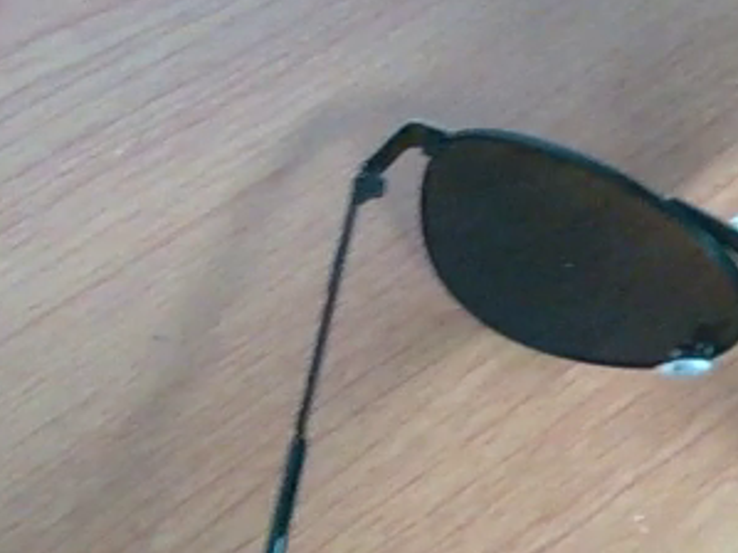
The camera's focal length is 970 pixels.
How far is point [302, 213] from me, looking through this camera?
=> Maybe 20.5 centimetres.
If I'm looking through this camera, how far away is point [240, 53]?
=> It's 21.9 centimetres away.
Is point [487, 455] farther from the camera than point [331, 1]? True or false?
=> False
Could you estimate how far point [171, 319] is from the camera?
=> Approximately 19.7 centimetres.
Checking: how far is point [408, 255] from my camera right now?
=> 20.0 centimetres or so.
the depth at point [136, 527]?
=> 18.3 centimetres, roughly.
